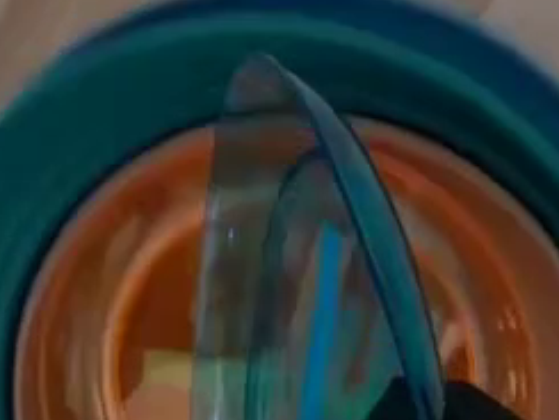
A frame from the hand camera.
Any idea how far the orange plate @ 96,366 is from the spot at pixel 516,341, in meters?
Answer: ~0.128 meters
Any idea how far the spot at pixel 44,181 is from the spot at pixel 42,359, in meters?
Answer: ~0.053 meters
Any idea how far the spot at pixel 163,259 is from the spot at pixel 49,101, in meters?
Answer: ~0.055 meters
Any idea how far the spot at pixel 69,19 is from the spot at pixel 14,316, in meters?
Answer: ~0.102 meters
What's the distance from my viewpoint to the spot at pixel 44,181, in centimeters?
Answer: ~23.0 centimeters
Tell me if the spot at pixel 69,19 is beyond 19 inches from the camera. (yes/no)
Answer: No
